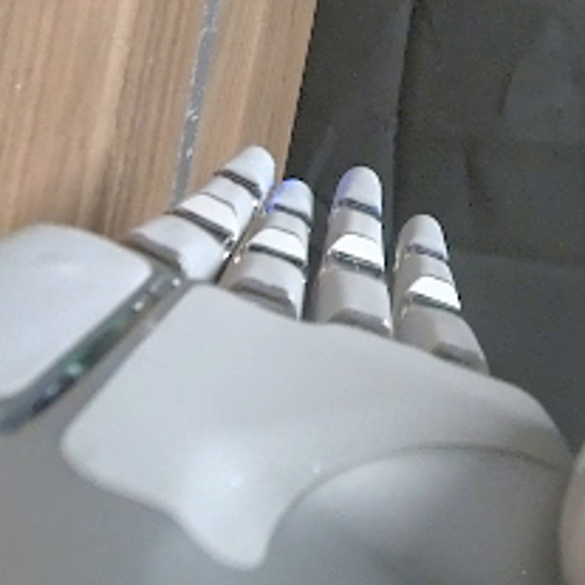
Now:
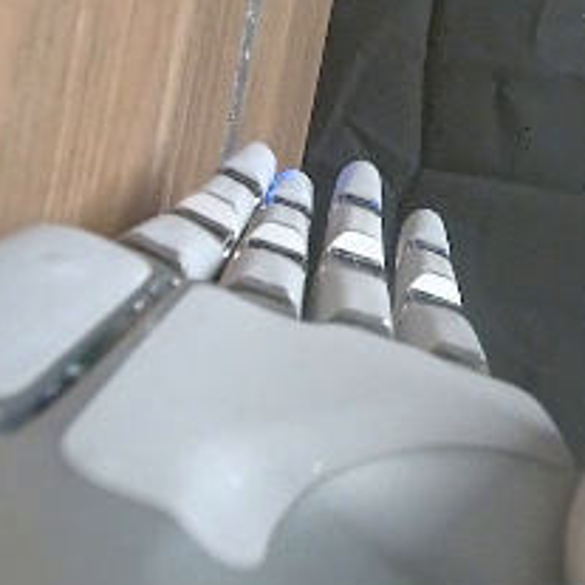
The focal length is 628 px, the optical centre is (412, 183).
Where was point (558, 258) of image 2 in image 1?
[534, 329]
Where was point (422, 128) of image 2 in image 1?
[393, 200]
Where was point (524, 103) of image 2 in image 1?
[495, 173]
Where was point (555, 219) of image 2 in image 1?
[530, 289]
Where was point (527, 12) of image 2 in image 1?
[495, 84]
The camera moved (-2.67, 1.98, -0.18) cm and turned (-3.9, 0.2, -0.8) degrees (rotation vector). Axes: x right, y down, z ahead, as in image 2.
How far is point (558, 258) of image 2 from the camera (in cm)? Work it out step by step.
In image 1: (534, 329)
Lens distortion: small, but non-square pixels can throw off triangulation
Depth by eye ~ 55.7 cm
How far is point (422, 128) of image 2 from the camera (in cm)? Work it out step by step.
In image 1: (393, 200)
Lens distortion: small
With the camera's turn undone = (393, 200) rotated by (3.9, -0.2, 0.8) degrees = (391, 157)
Parallax in x = 391 - 422 = -31 px
Pixels from centre = 391 - 412 = -21 px
Depth = (focal length * move right - pixels from centre * move ahead) / parallax = (628 * (-2.67) - (-21) * (-0.18)) / (-31) = (-1676.76 - 3.78) / (-31) = -1680.54 / (-31) = 54.2 cm
